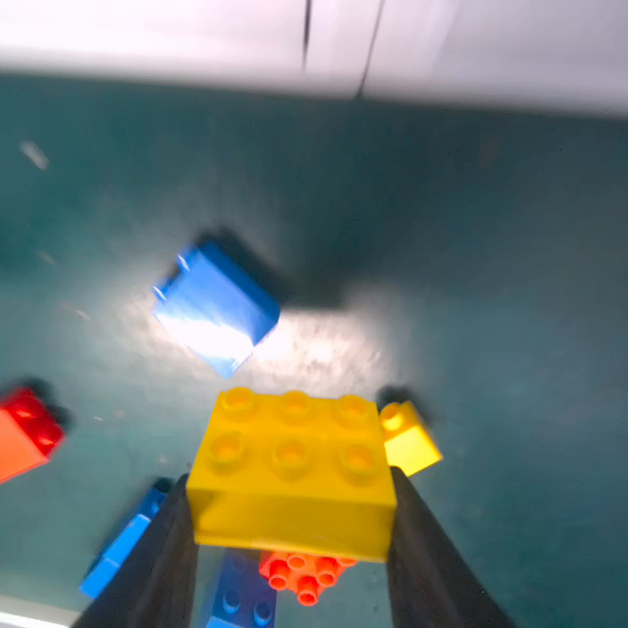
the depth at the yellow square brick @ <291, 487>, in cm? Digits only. 7.9
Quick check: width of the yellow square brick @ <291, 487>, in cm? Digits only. 4.6
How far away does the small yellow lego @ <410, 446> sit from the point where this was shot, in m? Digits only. 0.154
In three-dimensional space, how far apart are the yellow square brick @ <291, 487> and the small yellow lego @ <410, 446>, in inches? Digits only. 3.7
